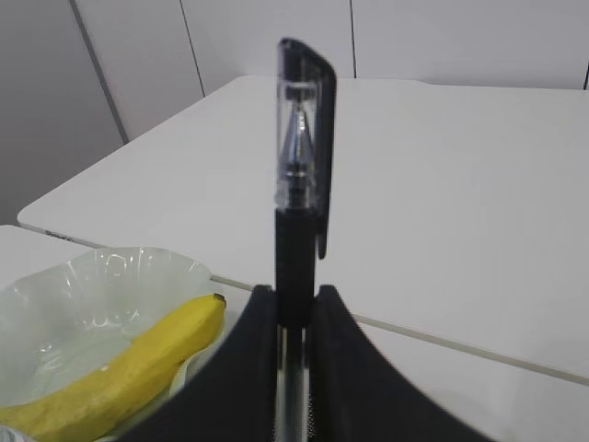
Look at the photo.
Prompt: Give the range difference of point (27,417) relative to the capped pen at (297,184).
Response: 20.1 cm

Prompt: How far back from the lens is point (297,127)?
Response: 9.9 cm

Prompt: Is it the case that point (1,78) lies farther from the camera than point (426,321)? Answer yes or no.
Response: yes

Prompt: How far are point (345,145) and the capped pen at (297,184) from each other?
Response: 59.4 cm

